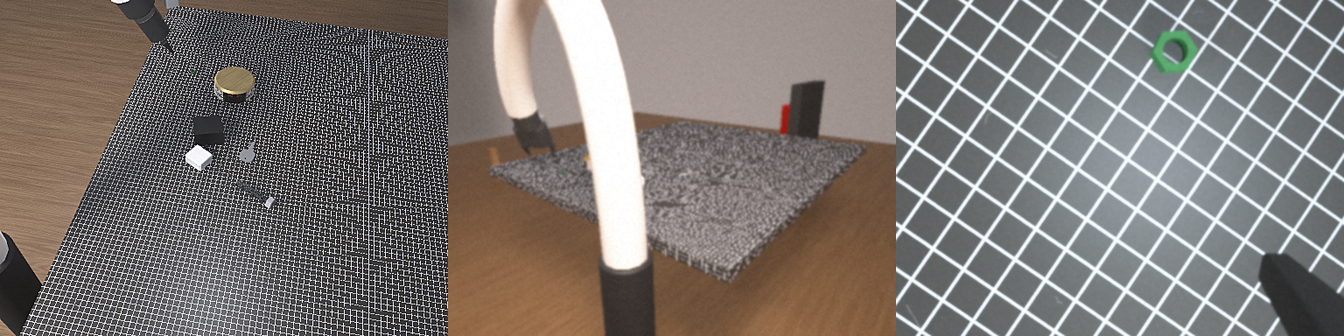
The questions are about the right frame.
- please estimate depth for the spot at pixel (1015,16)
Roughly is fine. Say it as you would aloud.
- Fifteen centimetres.
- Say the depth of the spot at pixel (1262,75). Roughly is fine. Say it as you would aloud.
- Sixteen centimetres.
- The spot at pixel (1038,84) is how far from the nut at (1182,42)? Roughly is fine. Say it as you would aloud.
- Four centimetres.
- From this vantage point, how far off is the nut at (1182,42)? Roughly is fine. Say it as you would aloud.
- Fifteen centimetres.
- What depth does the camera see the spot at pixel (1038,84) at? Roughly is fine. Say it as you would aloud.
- Fifteen centimetres.
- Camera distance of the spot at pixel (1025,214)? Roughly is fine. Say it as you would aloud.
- Fifteen centimetres.
